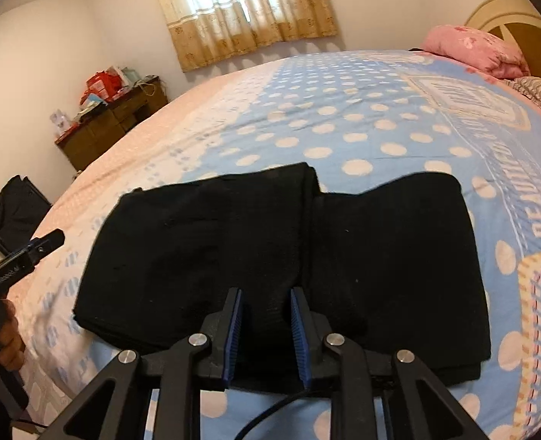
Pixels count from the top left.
Query: Say the depth of the pants @ (280, 260).
Result: 5.2 inches from the camera.
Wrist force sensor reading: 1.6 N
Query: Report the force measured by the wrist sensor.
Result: The wrist force sensor reads 1.6 N.
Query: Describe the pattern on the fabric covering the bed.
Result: It has pale cream spots on a light blue background, with peach areas and other printed designs.
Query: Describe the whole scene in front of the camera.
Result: A black garment lies partly folded on a bed covered with a light blue and peach patterned sheet. Black gripper fingers reach in from the bottom edge, and another black gripper is partly visible at the left. In the background are a pink pillow or folded bedding, a yellowish curtain and a small wooden cabinet with items on top.
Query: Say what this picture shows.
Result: The picture shows a black piece of clothing laid out on a patterned bed in a bedroom, with black grippers around it.
